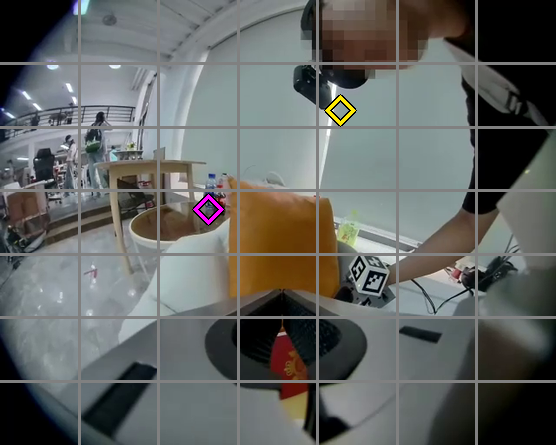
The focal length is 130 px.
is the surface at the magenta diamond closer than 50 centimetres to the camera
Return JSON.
{"answer": false}
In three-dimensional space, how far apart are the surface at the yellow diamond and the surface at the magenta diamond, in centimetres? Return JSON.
{"answer_cm": 95.8}
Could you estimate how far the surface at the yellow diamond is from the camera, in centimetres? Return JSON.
{"answer_cm": 58.0}
